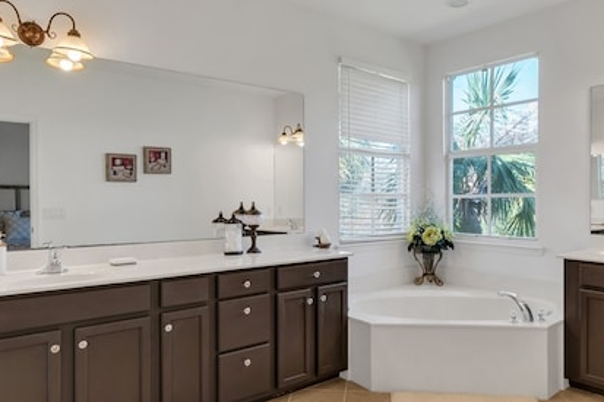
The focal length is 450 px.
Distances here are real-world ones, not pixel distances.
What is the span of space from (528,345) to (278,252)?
1.84 metres

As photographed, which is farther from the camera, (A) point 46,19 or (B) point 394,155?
(B) point 394,155

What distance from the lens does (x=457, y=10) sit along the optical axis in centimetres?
367

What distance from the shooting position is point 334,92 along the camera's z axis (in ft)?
12.6

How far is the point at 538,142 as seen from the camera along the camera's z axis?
12.2 feet

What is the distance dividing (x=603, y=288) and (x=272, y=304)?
85.7 inches

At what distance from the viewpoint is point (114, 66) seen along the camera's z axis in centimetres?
283

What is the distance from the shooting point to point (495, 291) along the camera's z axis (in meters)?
3.94

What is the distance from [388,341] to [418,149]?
217 centimetres

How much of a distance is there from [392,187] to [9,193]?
306 cm

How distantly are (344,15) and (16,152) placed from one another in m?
2.63

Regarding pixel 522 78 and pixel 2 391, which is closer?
pixel 2 391

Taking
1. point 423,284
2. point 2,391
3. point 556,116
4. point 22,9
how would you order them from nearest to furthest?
point 2,391
point 22,9
point 556,116
point 423,284

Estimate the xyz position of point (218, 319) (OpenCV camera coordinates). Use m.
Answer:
(-0.49, 0.70, 2.65)

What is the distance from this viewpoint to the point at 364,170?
13.5 ft

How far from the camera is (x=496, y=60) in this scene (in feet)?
13.0

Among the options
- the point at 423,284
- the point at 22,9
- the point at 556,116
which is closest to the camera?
the point at 22,9

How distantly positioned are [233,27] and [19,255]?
202 centimetres

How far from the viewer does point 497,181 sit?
406 cm

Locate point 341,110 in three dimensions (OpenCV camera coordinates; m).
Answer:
(0.35, -0.79, 3.91)

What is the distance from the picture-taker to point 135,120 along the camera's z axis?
9.54 feet

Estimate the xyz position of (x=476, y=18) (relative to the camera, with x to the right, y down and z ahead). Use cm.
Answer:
(150, -156, 382)

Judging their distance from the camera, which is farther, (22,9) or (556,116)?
(556,116)
